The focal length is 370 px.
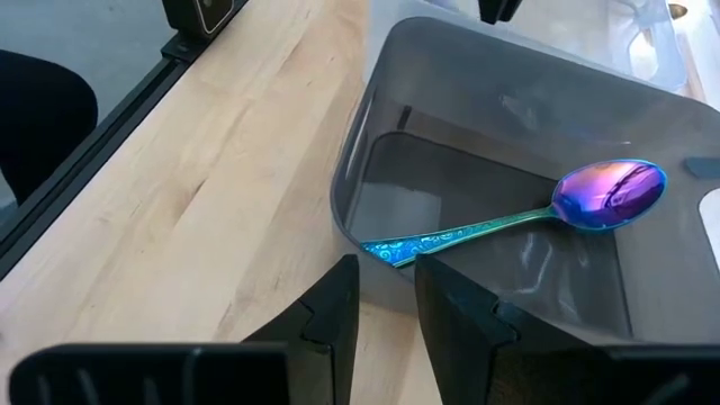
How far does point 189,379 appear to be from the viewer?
0.035 meters

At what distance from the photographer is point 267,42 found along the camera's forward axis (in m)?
0.281

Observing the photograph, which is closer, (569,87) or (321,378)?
(321,378)

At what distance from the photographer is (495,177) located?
9.93 inches

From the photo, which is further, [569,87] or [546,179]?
[546,179]

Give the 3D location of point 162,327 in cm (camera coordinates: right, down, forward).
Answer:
(-9.2, 5.8, 17.2)

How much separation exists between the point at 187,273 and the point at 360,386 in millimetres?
103

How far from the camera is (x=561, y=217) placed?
22.5 cm

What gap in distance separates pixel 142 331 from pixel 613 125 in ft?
0.930

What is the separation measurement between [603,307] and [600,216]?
55 millimetres

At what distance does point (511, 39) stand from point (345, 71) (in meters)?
0.127

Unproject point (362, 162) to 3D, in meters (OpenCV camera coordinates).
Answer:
(0.004, -0.027, 0.236)

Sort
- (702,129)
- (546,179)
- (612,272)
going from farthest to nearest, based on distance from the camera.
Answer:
(546,179)
(612,272)
(702,129)

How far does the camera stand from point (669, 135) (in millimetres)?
213

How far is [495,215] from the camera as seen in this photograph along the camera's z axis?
0.776 ft

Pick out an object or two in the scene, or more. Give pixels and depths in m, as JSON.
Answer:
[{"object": "iridescent spoon", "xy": [529, 214], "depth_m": 0.225}, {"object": "dark tray", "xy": [451, 101], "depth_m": 0.231}]

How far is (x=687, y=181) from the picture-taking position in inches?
8.20

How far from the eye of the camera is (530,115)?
22.8cm
